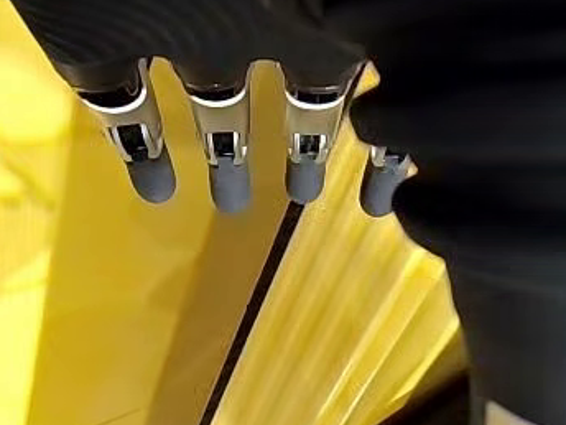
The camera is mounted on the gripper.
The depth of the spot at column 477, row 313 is 0.068 metres.
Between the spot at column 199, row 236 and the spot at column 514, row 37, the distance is 0.634 metres.
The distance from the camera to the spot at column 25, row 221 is 0.481 metres.
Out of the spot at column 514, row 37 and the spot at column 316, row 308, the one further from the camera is the spot at column 316, row 308.
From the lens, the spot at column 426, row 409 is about 0.259 metres away.
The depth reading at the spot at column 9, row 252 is 0.483 metres.
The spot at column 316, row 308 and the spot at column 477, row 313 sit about 0.113 metres from each other.
